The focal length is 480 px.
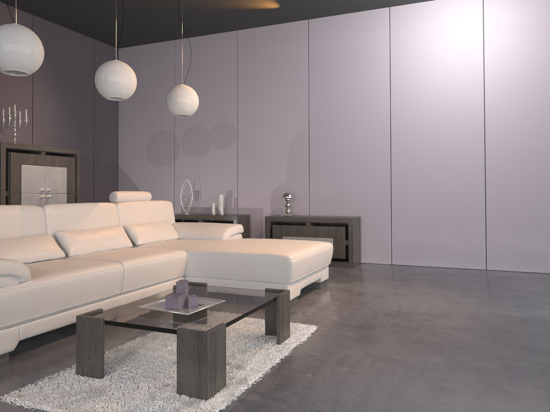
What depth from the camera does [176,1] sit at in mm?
5361

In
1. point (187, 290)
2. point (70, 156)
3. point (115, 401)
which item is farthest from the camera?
point (70, 156)

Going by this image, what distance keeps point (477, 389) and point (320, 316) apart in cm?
132

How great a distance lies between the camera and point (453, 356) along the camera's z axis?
8.00 feet

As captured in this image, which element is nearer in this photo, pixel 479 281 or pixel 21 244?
pixel 21 244

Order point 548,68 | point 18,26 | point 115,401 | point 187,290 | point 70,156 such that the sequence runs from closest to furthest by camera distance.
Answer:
1. point 115,401
2. point 187,290
3. point 18,26
4. point 548,68
5. point 70,156

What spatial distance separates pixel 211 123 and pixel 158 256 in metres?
3.32

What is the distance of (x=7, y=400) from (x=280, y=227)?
384cm

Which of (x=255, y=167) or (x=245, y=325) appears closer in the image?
(x=245, y=325)

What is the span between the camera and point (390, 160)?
5519mm

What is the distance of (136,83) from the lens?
364 centimetres

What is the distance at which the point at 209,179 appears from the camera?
647cm

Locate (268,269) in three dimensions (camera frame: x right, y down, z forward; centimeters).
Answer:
(-5, 63, 346)

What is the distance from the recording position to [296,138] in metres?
5.98

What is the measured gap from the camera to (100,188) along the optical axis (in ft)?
22.1

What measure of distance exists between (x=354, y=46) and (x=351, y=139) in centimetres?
111

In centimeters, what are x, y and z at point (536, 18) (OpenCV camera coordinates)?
(272, -171, 495)

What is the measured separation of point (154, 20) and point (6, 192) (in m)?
2.68

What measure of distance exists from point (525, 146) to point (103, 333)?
4.54 meters

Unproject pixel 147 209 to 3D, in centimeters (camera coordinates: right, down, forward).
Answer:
(-117, 25, 436)

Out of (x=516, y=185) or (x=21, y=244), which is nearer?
(x=21, y=244)

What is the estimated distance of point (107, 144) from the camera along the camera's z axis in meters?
6.89

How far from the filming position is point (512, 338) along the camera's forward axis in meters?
2.73
